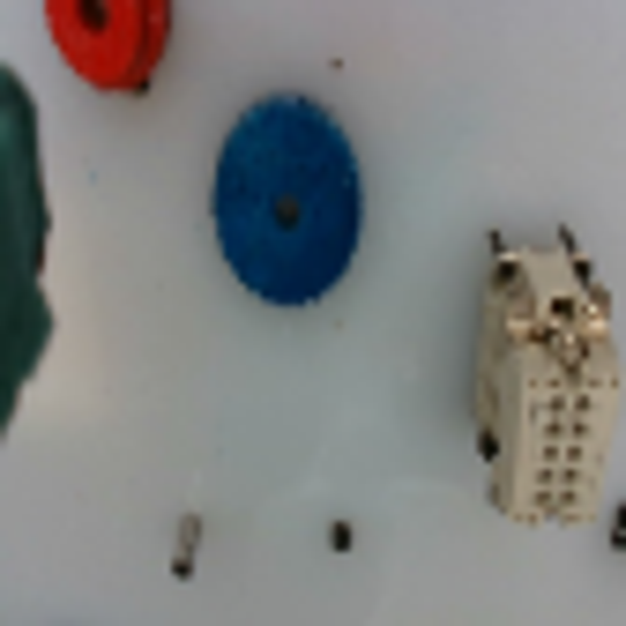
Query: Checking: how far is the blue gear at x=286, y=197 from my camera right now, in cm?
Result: Depth: 30.1 cm.
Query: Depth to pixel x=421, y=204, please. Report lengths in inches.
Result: 12.0 in from the camera.
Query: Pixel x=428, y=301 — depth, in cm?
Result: Its depth is about 32.2 cm.
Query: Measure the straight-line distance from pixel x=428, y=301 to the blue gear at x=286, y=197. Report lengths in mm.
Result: About 100 mm, straight-line.
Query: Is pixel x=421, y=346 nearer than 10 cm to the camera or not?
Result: No.
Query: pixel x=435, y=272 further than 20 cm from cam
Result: Yes.
